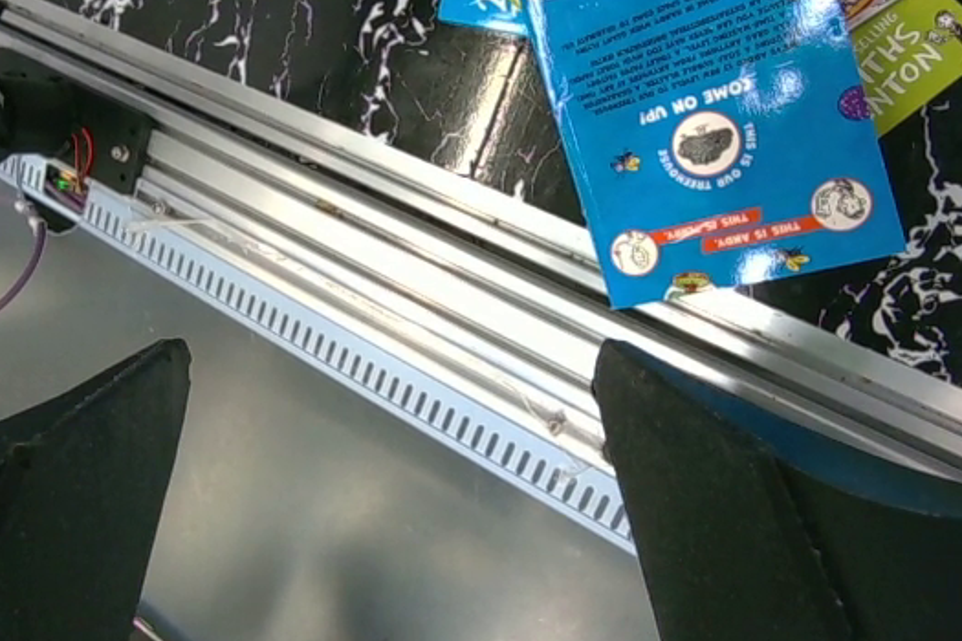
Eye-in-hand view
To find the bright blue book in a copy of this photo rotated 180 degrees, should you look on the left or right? left
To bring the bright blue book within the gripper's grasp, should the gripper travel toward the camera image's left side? no
